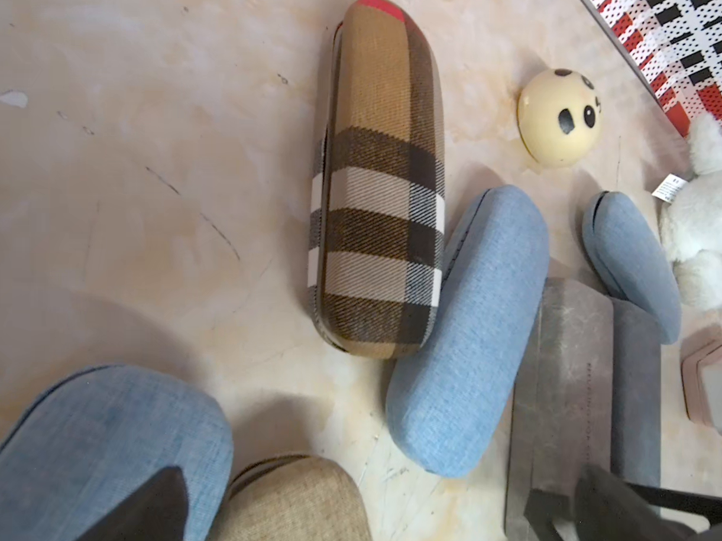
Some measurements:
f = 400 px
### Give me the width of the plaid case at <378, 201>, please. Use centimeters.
My estimate is 5.9cm.

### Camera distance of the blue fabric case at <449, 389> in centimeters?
It's 18.5cm away.

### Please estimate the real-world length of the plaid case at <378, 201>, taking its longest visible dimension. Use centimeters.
Probably 15.2cm.

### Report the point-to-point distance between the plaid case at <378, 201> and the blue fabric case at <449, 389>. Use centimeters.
It comes to 8.7cm.

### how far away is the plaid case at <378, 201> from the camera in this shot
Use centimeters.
Its depth is about 16.4cm.

